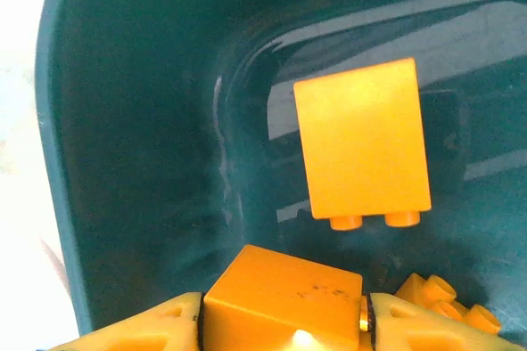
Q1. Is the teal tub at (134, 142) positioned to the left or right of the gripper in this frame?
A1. Left.

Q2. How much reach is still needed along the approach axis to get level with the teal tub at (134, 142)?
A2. Roughly 2.8 centimetres.

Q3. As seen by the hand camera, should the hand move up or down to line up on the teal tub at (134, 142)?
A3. Up.

